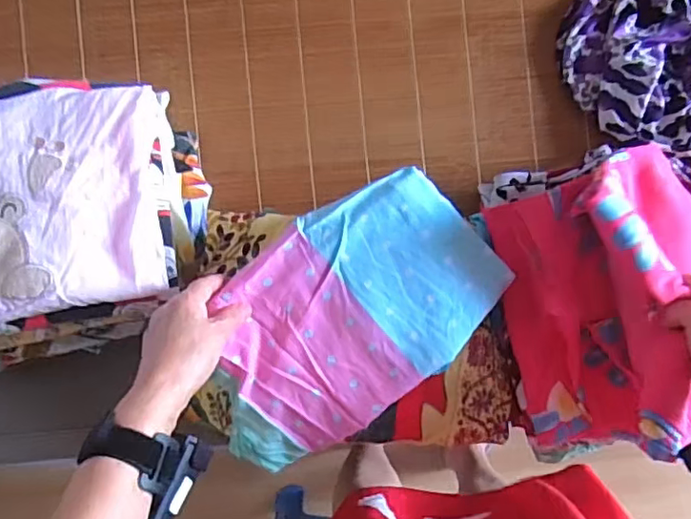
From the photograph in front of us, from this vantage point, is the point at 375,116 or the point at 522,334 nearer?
the point at 522,334

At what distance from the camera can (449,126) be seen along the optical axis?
2.092ft

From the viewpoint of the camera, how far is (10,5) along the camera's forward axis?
0.668 metres

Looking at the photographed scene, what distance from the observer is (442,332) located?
51.1cm

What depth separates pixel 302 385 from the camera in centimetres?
52.2

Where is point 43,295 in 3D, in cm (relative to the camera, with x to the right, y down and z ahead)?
(-25.3, 3.0, 50.8)

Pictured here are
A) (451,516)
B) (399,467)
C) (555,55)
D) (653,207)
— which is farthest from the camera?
(399,467)

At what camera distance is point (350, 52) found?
64.5cm

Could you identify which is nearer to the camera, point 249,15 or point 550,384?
point 550,384

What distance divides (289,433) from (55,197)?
0.289 meters

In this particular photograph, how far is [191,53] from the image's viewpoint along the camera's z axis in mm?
656

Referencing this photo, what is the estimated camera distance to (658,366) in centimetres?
48.1

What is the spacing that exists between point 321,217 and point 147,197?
0.161 m

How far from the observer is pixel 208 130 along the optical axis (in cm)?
65.0

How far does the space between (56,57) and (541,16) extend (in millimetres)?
535

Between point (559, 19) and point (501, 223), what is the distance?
26.1 cm

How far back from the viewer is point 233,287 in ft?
1.683

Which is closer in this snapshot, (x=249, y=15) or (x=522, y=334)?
(x=522, y=334)

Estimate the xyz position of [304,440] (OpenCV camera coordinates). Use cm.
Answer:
(-3.7, 16.7, 54.2)

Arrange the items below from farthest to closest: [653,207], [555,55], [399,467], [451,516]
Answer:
1. [399,467]
2. [451,516]
3. [555,55]
4. [653,207]

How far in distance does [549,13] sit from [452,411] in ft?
1.453

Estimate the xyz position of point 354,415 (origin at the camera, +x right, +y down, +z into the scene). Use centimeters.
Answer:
(0.8, 14.0, 52.3)

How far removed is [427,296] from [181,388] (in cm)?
21.8
